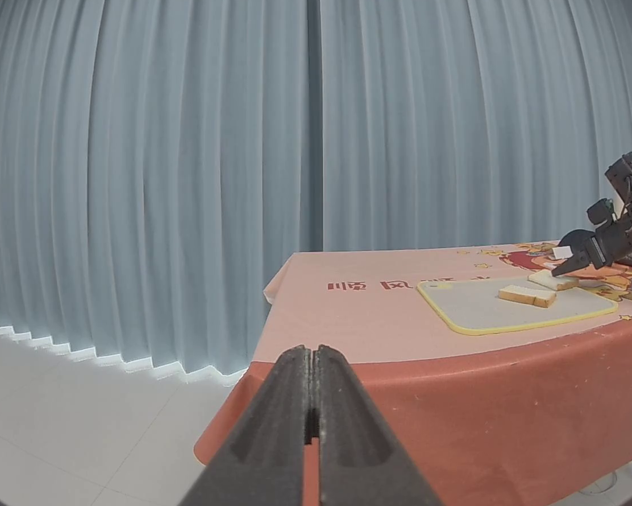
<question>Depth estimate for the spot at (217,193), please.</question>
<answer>127.0cm</answer>
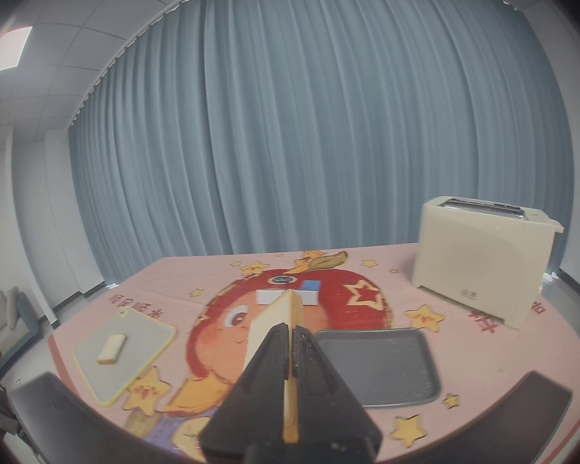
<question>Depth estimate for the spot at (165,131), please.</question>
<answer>103.1cm</answer>
